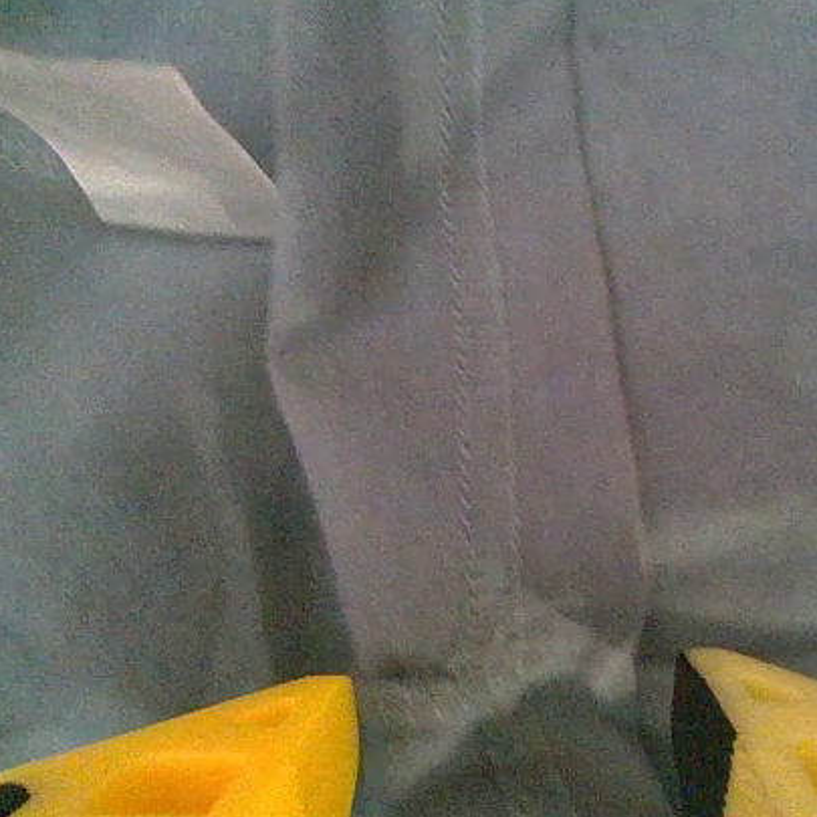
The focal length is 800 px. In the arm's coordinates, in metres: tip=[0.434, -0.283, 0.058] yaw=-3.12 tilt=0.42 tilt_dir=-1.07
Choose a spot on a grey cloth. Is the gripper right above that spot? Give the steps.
Grey cloth: pixel (698, 305)
Spot straight below the gripper: (521, 674)
Error right in the image ≈ 0.022 m
Error up in the image ≈ 0.046 m
Image right, in the arm's axes = (cos(yaw), sin(yaw)) = (cos(-3.12), sin(-3.12)) = (-1.000, -0.022)
Image up, in the arm's axes = (-sin(yaw), cos(yaw)) = (0.022, -1.000)
Move = error right · image right + error up · image up = 0.022 · (-1.000, -0.022) + 0.046 · (0.022, -1.000) = (-0.021, -0.046) m
New position = tip + move = (0.434, -0.283) + (-0.021, -0.046) = (0.413, -0.329) m
Length of the move = √((-0.021)² + (-0.046)²) = 0.051 m
Lined up (within 0.02 m)? 0.051 ≥ 0.02, so no
